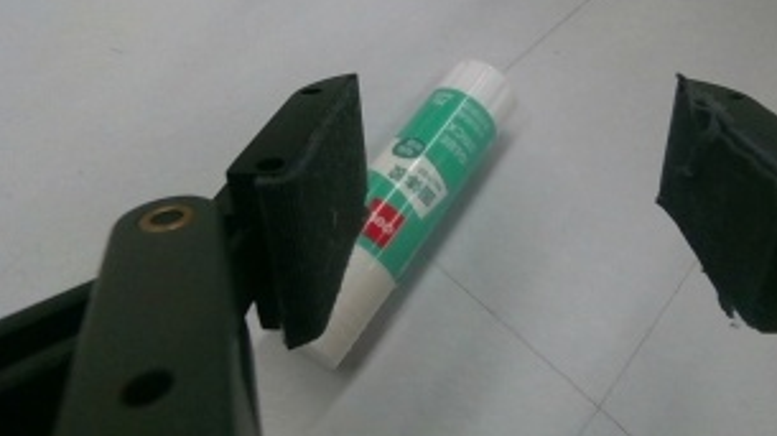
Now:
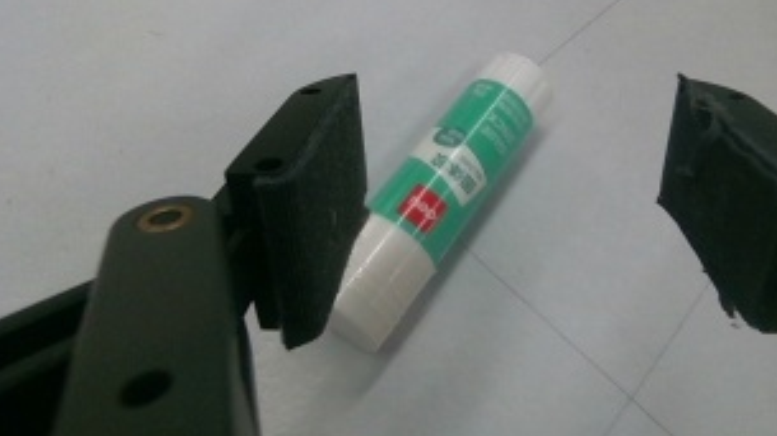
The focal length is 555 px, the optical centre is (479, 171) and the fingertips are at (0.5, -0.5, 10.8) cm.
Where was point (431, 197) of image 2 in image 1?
[389, 211]
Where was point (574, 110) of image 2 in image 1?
[541, 115]
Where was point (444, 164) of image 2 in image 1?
[402, 177]
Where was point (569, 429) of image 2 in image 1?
out of view
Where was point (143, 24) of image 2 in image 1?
[106, 40]
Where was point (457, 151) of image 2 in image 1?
[416, 163]
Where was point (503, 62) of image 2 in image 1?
[464, 70]
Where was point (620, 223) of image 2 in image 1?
[589, 228]
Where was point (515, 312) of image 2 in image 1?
[481, 323]
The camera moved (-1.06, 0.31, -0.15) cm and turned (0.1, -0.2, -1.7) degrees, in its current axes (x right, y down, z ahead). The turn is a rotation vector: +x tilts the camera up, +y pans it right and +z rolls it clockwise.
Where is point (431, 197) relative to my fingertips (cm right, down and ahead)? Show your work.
In image 1: (389, 211)
Lens distortion: small
Corrected for the turn = (389, 211) rotated by (-0.1, 0.2, 1.7) degrees = (390, 209)
Parallax in x = 390 - 431 = -41 px
Pixels from centre = 390 - 479 = -89 px
Depth = (focal length * move right - pixels from centre * move ahead) / parallax = (555 * (-1.06) - (-89) * (-0.15)) / (-41) = (-588.3 - 13.35) / (-41) = -601.65 / (-41) = 14.7 cm
Right of the camera = (x - centre x) * depth / focal length = (431 - 479) * 14.7 / 555 = -1.3 cm
Down from the camera = (y - centre y) * depth / focal length = (197 - 171) * 14.7 / 555 = 0.7 cm
From the fingertips = (right, down, depth) - fingertips = (-1.3, 0.7, 14.7) - (0.5, -0.5, 10.8) = (-1.8, 1.2, 3.9) cm
Is that point where the fingertips would close? no
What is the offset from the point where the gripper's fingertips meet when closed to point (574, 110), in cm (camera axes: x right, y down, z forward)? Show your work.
In image 1: (541, 115)
Lens distortion: small
Corrected for the turn = (541, 115) rotated by (-0.1, 0.2, 1.7) degrees = (545, 118)
Parallax in x = 545 - 574 = -29 px
Pixels from centre = 545 - 479 = 66 px
Depth = (focal length * move right - pixels from centre * move ahead) / parallax = (555 * (-1.06) - 66 * (-0.15)) / (-29) = (-588.3 - (-9.9)) / (-29) = -578.4 / (-29) = 19.9 cm
Right of the camera = (x - centre x) * depth / focal length = (574 - 479) * 19.9 / 555 = 3.4 cm
Down from the camera = (y - centre y) * depth / focal length = (110 - 171) * 19.9 / 555 = -2.2 cm
From the fingertips = (right, down, depth) - fingertips = (3.4, -2.2, 19.9) - (0.5, -0.5, 10.8) = (2.9, -1.7, 9.1) cm
Is that point where the fingertips would close? no
